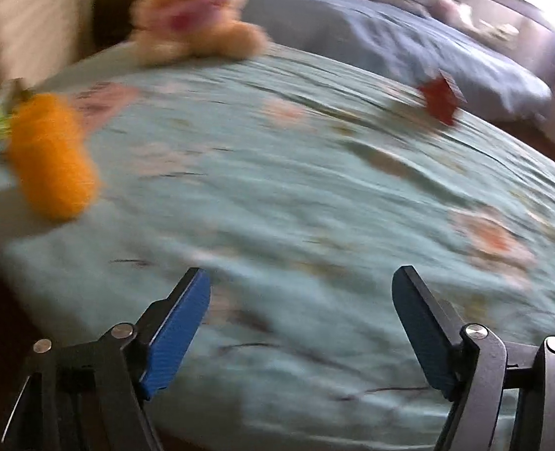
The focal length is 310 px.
**Question:** Report the depth value at the spot at pixel column 528, row 217.
A. 5.1 inches
B. 7.2 inches
C. 14.6 inches
D. 10.2 inches
**Answer:** D.

**Question:** Distance from camera: which is greater, the spot at pixel column 337, row 369 or the spot at pixel column 441, row 21?
A. the spot at pixel column 441, row 21
B. the spot at pixel column 337, row 369
**Answer:** A.

**Question:** Let me know the depth of the spot at pixel column 380, row 184.
A. 9.9 inches
B. 19.7 inches
C. 4.9 inches
**Answer:** A.

**Question:** Is the distance from the camera to the spot at pixel column 412, row 47 greater than the distance to the spot at pixel column 159, row 350?
A. No
B. Yes
**Answer:** B.

**Question:** The spot at pixel column 337, row 369 from the spot at pixel column 528, row 217, distance?
A. 17.1 inches
B. 11.3 inches
C. 25.8 inches
D. 39.0 inches
**Answer:** B.

**Question:** depth of the spot at pixel column 109, row 1
A. 51.4 inches
B. 94.5 inches
**Answer:** A.

